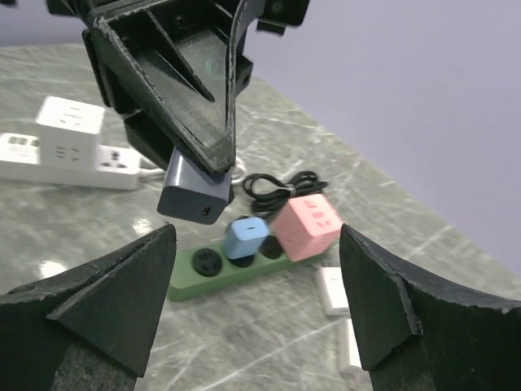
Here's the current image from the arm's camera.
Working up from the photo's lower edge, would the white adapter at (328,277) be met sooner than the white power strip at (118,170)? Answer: yes
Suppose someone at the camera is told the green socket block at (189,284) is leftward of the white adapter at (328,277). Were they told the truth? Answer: yes
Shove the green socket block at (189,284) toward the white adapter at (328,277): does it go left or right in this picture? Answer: right
